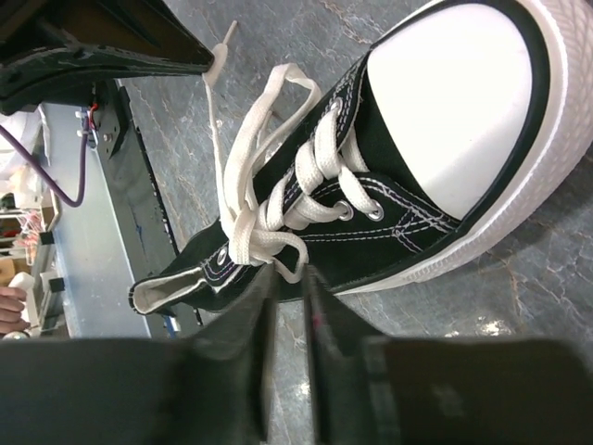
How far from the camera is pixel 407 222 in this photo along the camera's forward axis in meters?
0.129

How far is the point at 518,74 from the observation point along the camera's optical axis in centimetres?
9.5

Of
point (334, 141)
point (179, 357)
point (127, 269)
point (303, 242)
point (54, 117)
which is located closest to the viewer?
point (179, 357)

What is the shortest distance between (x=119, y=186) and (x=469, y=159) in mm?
426

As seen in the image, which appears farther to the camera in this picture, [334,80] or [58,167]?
[58,167]

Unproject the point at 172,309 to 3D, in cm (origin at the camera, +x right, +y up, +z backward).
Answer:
(-12.3, -8.6, -36.4)

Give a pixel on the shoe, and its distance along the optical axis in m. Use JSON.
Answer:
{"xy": [445, 121], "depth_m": 0.110}

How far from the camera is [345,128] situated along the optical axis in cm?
13.0

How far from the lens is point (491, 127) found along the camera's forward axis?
0.103 metres

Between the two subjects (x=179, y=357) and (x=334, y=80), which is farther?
(x=334, y=80)

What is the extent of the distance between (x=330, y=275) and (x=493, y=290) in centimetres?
6.8

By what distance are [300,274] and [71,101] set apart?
41.0cm

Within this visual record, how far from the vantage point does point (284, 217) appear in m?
0.148

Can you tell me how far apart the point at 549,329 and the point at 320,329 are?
10.0 cm

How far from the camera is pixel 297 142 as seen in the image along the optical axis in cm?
16.4

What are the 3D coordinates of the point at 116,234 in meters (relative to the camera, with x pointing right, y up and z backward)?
(-0.230, -0.014, -0.464)

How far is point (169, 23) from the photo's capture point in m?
0.220

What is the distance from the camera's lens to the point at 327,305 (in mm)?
100
